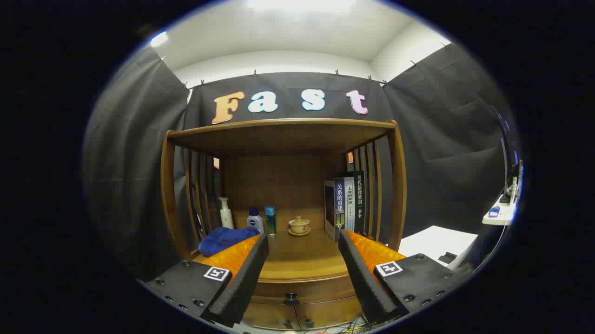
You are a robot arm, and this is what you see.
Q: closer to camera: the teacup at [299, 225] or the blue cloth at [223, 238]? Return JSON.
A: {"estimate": "blue cloth"}
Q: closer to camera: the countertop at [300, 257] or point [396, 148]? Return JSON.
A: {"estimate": "point [396, 148]"}
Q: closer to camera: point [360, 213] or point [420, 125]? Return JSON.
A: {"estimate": "point [360, 213]"}
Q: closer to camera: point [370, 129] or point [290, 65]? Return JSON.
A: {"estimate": "point [370, 129]"}
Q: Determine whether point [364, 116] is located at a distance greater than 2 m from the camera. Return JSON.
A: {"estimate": false}
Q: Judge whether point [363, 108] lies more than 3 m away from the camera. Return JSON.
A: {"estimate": false}
